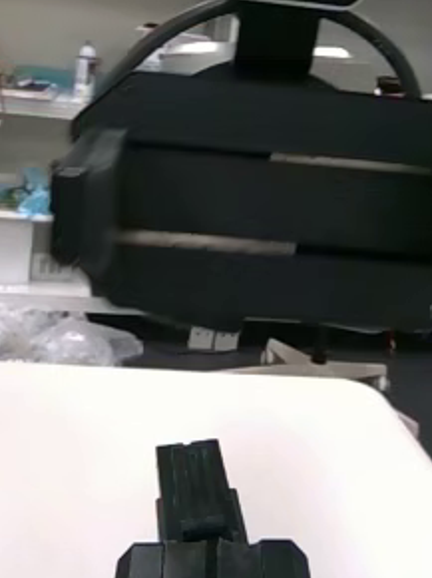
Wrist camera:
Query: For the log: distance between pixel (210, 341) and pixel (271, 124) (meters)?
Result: about 2.635 meters
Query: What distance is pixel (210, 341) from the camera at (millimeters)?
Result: about 2827 millimeters
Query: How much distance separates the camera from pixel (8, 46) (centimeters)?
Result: about 288.0 centimeters
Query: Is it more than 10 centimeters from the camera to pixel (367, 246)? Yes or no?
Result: yes
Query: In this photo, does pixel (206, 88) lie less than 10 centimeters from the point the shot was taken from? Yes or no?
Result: no
